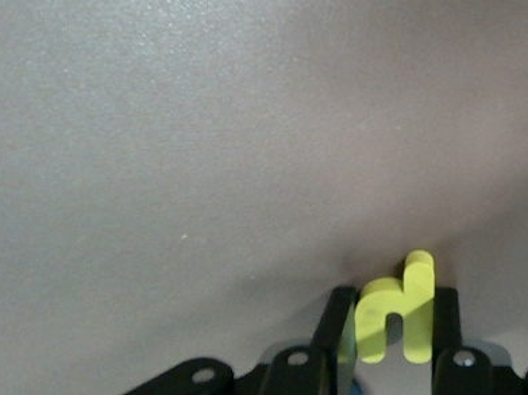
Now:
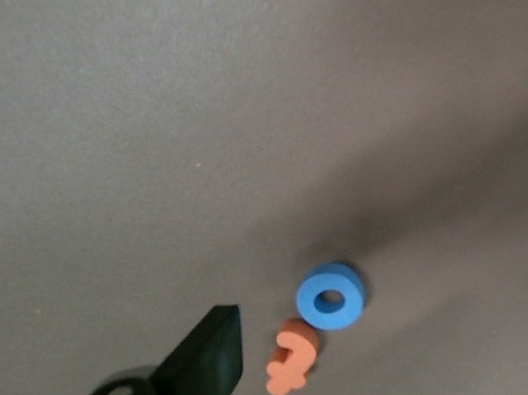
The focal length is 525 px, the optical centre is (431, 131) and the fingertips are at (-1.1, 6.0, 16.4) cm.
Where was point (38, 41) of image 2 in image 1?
[23, 51]
